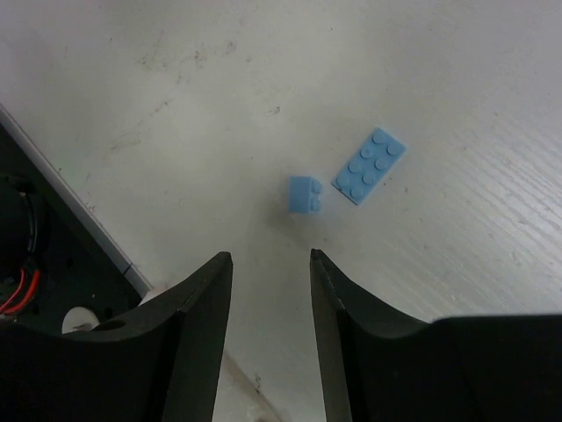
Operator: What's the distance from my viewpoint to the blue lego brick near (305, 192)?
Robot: 0.148 m
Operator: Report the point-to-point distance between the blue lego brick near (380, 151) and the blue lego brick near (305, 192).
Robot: 0.037 m
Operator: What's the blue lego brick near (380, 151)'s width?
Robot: 0.015 m
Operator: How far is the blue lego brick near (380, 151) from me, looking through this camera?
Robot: 0.150 m
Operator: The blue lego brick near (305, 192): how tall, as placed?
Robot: 0.015 m
